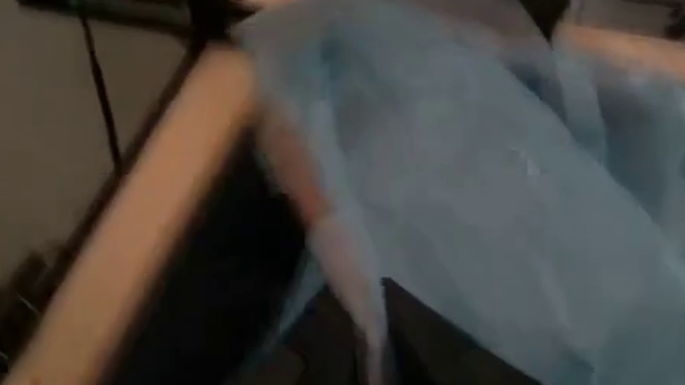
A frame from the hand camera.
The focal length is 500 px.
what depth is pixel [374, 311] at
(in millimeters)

Roughly 84 mm from the viewpoint.

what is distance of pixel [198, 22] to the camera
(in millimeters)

625 mm.

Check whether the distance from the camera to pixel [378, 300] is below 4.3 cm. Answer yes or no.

no

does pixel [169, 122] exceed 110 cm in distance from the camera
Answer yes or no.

no

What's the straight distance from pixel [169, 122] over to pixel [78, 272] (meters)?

They're about 0.202 m apart.

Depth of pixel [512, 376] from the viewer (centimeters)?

It's roughly 6.2 cm from the lens.

